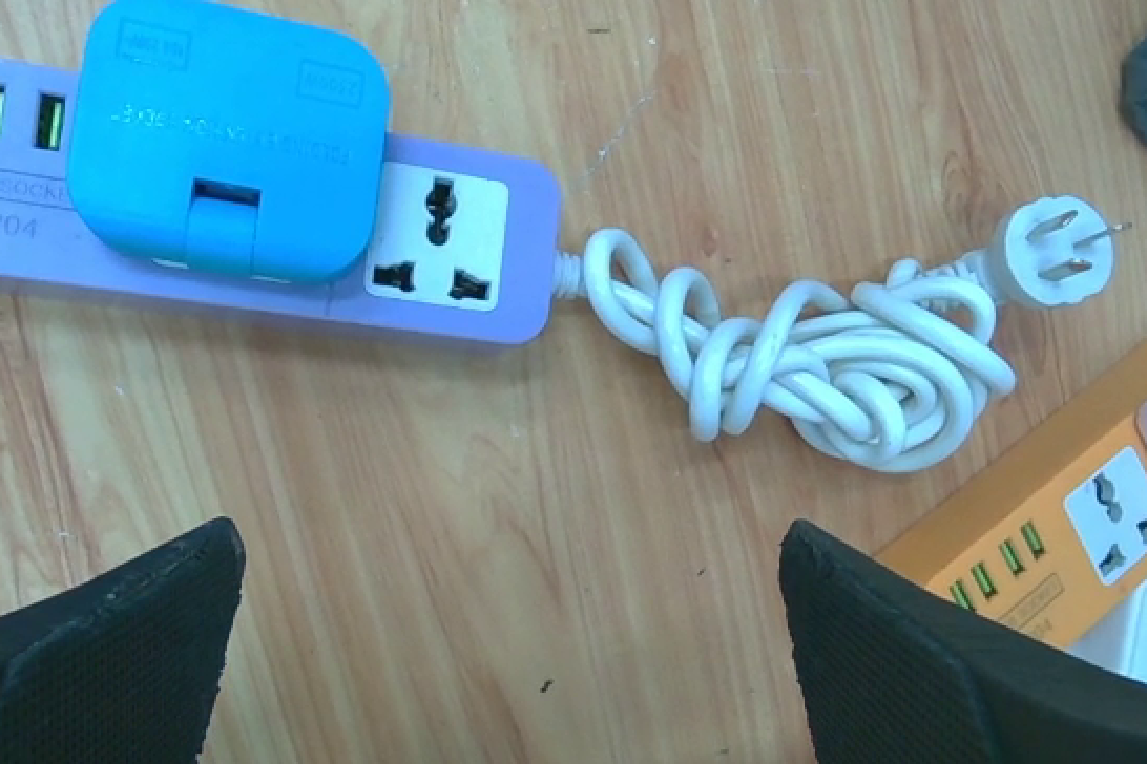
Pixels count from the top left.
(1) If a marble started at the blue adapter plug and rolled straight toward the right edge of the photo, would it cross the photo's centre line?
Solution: yes
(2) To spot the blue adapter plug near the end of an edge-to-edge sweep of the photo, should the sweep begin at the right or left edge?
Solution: right
